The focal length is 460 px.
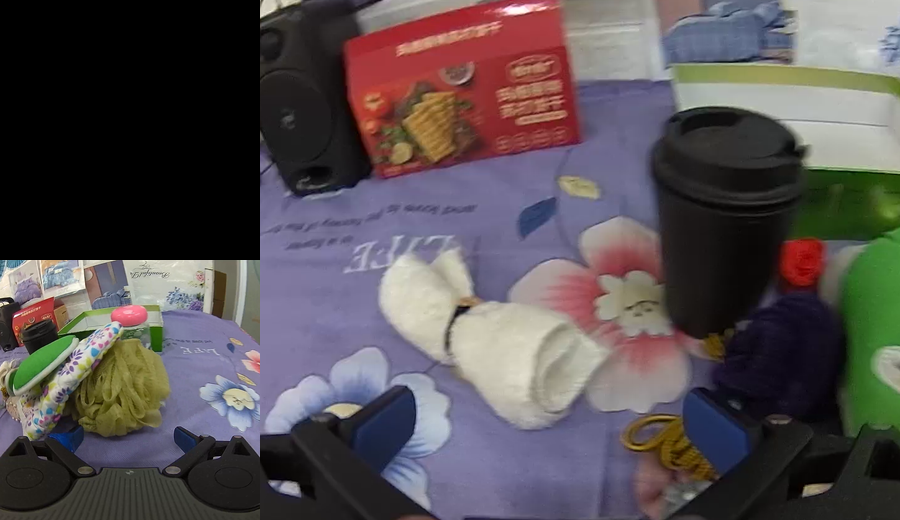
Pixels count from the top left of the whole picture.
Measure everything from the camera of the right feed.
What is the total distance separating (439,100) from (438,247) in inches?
6.66

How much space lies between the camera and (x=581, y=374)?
23.6cm

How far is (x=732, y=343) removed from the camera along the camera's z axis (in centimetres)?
20.7

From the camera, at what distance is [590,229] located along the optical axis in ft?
1.205

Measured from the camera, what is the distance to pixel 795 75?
445mm

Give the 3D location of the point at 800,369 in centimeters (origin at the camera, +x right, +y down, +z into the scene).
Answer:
(10.0, 4.8, 18.8)

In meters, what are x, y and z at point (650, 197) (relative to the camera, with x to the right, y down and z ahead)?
(0.060, -0.054, 0.392)

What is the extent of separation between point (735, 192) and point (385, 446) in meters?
0.179

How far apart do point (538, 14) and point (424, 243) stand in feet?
0.806

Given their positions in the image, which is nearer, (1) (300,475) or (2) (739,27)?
(1) (300,475)

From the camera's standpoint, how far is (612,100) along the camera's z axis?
53.9cm

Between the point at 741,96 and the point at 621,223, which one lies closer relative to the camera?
the point at 621,223

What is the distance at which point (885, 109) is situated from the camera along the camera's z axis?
1.453 ft

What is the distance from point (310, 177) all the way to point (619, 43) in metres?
0.408

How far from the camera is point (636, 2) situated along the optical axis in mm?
494

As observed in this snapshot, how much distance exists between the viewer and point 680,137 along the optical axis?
0.748 ft

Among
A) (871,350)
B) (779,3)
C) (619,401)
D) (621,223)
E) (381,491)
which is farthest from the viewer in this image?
(779,3)
